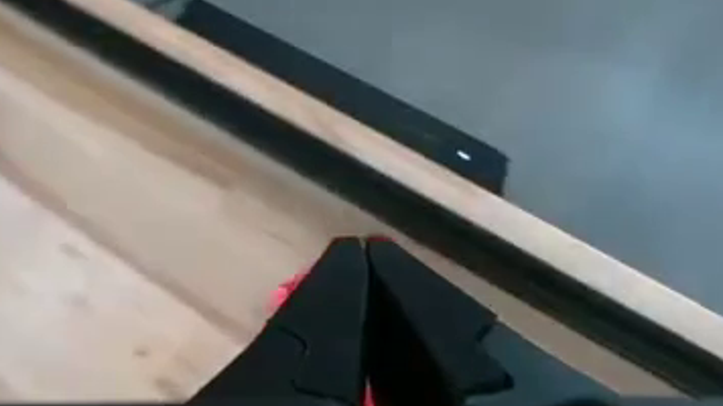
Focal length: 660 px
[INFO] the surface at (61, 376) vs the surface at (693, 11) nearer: The surface at (61, 376)
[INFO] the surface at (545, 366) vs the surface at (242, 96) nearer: The surface at (545, 366)
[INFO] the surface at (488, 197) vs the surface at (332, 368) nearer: The surface at (332, 368)
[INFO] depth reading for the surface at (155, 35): 39cm
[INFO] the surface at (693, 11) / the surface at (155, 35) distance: 128cm
